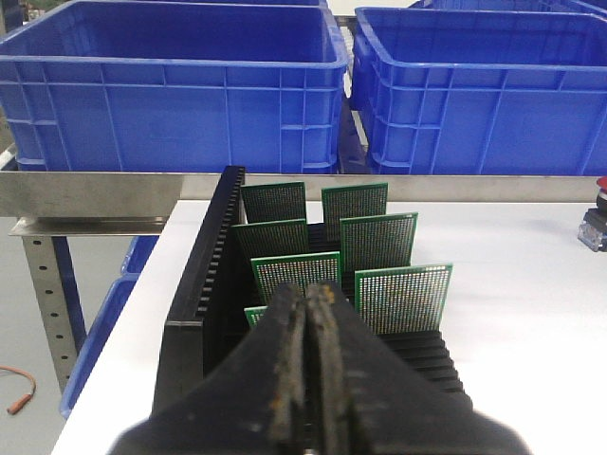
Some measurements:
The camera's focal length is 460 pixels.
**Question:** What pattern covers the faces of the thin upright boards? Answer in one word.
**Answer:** Grid

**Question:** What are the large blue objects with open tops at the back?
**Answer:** They are blue plastic bins.

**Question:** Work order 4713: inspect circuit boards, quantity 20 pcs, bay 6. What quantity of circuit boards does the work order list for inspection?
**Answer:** 20 pcs

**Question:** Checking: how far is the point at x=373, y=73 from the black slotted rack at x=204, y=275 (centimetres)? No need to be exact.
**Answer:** 42 cm

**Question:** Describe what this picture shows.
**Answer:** A black rack holding several thin green panels stands on a white table, with blue plastic bins behind it and a blurry dark gripper in the foreground.

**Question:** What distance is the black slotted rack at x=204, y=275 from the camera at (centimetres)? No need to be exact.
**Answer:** 29 cm

